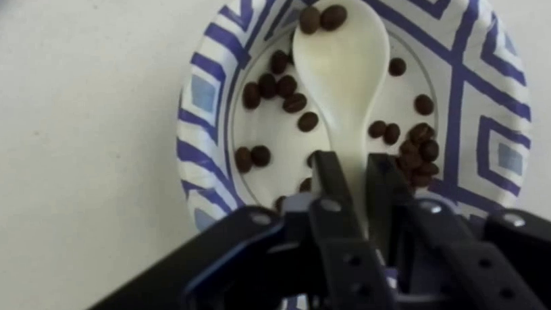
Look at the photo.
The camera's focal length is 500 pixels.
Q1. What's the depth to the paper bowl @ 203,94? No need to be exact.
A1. About 182 millimeters

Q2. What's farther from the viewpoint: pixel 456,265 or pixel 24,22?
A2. Pixel 24,22

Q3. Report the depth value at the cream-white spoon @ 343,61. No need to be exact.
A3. About 194 millimeters

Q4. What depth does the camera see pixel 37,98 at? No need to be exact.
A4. About 192 millimeters

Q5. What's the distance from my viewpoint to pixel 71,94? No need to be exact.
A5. About 195 millimeters

